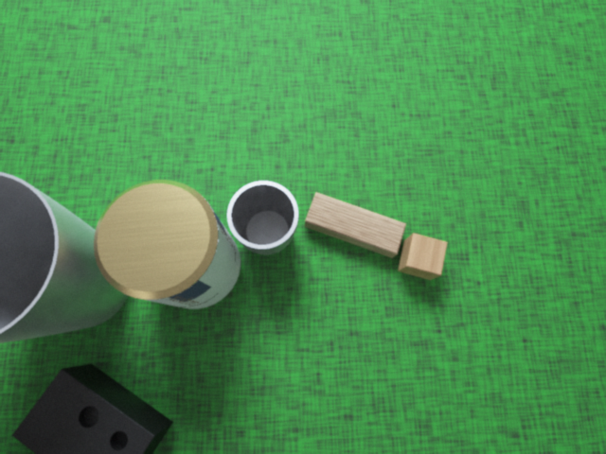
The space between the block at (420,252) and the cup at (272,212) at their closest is 93 millimeters.
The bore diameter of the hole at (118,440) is 12 millimeters.
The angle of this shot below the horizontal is 75°.
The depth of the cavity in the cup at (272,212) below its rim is 51 millimeters.
